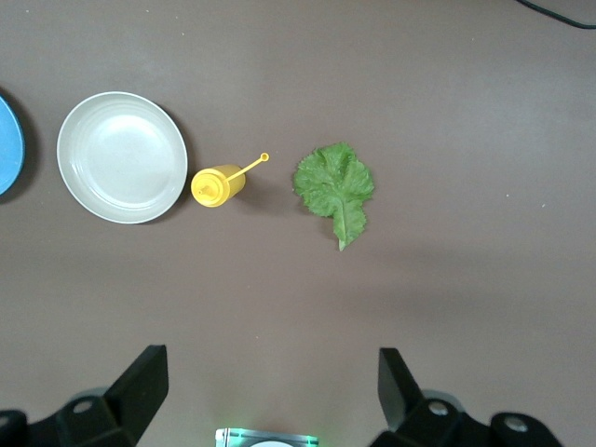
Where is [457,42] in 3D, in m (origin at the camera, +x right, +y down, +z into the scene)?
(0.236, -0.275, 0.537)

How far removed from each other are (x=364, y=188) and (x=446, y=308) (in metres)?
0.263

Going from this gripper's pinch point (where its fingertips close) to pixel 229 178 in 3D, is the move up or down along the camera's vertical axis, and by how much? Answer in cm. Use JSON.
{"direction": "up", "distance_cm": 11.7}

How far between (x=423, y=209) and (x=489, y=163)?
0.127m

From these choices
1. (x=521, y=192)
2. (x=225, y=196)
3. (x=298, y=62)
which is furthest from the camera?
(x=521, y=192)

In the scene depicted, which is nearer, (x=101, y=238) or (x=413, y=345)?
(x=101, y=238)

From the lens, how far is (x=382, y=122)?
561 mm

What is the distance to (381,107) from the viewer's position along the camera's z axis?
55.7 cm

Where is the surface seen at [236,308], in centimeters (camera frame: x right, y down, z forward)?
(-11.2, 14.5, 62.6)

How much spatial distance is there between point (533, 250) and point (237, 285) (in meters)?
0.508

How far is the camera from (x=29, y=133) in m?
0.560

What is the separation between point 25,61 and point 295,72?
0.406 m

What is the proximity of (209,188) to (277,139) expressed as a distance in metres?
0.179

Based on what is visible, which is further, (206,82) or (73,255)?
(73,255)

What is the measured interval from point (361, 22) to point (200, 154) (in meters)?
0.314

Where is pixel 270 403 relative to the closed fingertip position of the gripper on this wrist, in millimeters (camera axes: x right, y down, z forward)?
(-45, 273, 505)

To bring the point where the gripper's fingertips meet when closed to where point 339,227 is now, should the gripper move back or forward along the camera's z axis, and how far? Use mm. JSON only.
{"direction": "forward", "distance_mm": 415}

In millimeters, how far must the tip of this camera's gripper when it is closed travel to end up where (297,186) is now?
428

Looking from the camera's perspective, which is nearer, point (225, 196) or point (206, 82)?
point (225, 196)

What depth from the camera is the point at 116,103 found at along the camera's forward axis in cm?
53.7

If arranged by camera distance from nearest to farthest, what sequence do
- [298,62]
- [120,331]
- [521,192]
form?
[298,62] → [521,192] → [120,331]

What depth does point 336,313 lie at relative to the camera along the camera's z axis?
629mm

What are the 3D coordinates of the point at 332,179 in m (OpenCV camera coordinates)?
(0.051, -0.072, 0.568)

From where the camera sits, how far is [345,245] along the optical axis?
1.942ft

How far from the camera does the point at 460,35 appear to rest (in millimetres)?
535

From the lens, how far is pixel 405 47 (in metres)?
0.538

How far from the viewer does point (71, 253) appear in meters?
0.603
